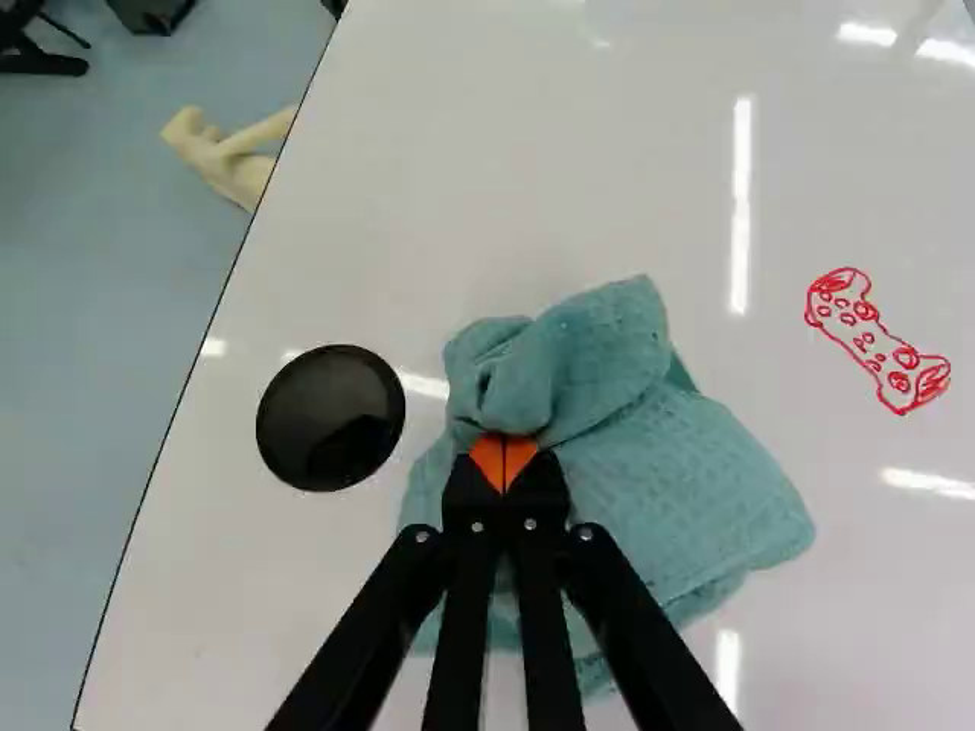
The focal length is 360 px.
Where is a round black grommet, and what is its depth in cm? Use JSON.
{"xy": [332, 419], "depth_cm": 21.8}
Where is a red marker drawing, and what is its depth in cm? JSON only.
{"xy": [881, 340], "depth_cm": 22.6}
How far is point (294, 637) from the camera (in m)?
0.19
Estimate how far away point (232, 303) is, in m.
0.24
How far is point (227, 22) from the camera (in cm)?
141.9
